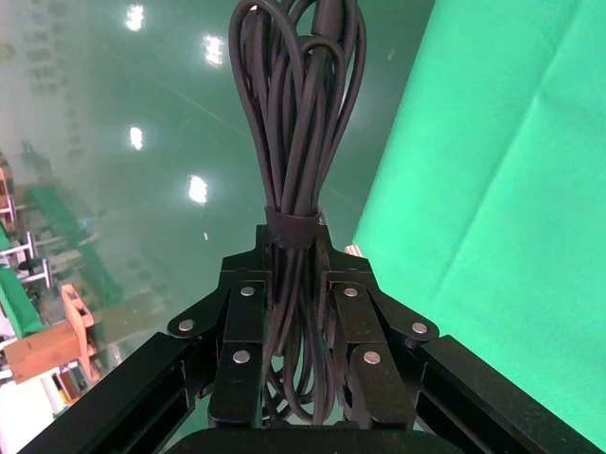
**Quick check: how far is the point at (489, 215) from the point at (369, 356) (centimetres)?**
32 centimeters

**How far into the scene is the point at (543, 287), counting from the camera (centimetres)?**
36 centimeters

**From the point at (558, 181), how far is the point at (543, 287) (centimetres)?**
9 centimeters

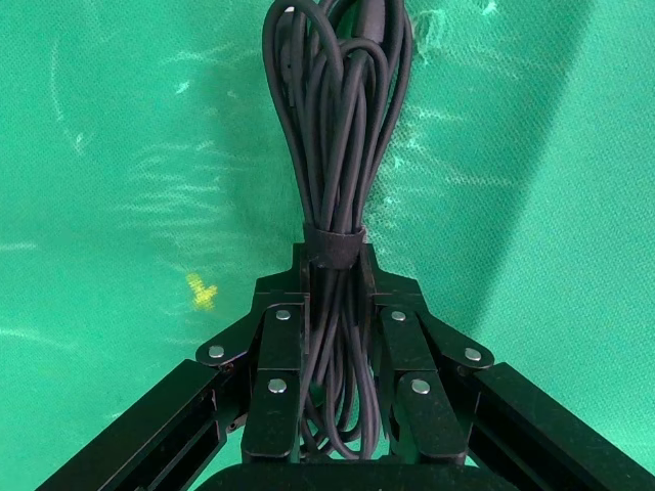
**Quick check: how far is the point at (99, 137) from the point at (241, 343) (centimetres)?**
11 centimeters

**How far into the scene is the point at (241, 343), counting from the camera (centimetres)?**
11 centimeters

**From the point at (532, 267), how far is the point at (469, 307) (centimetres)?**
3 centimeters

